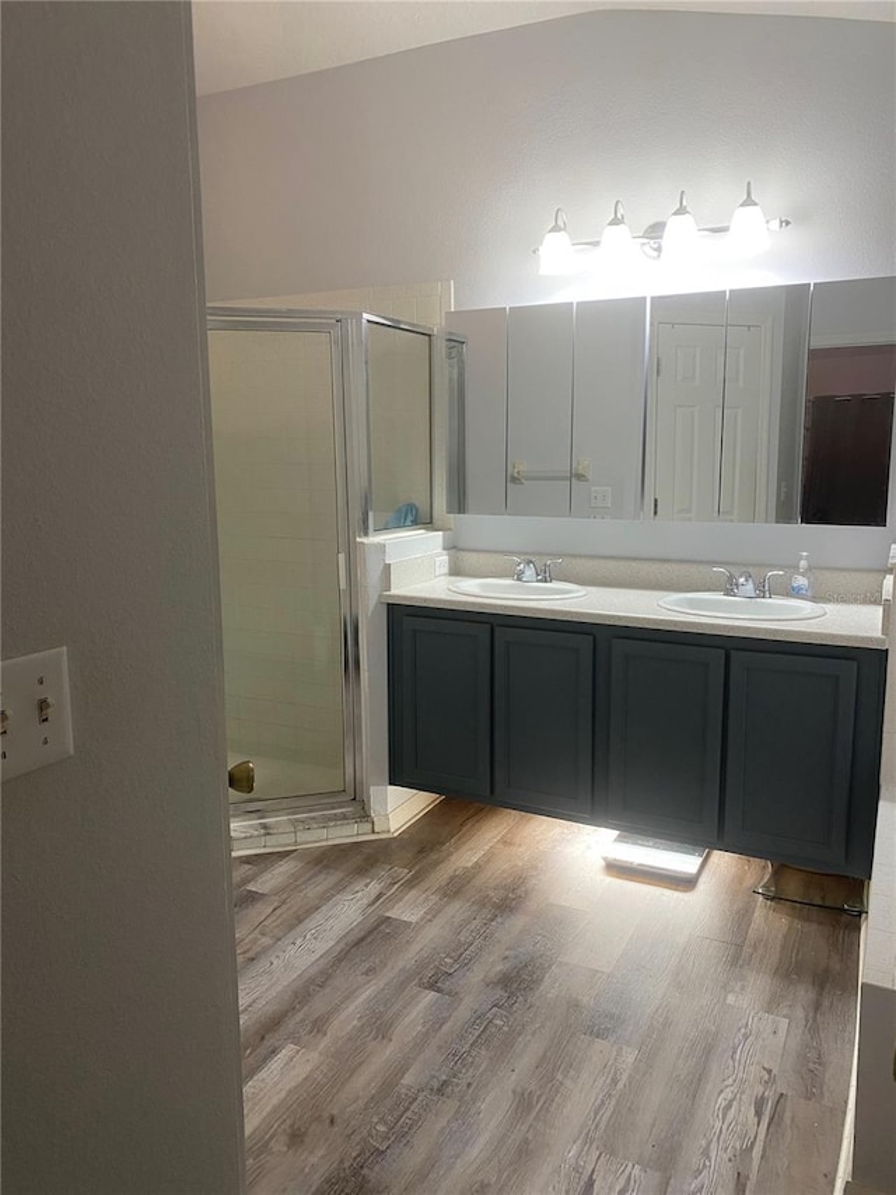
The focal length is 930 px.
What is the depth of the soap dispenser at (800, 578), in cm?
304.1
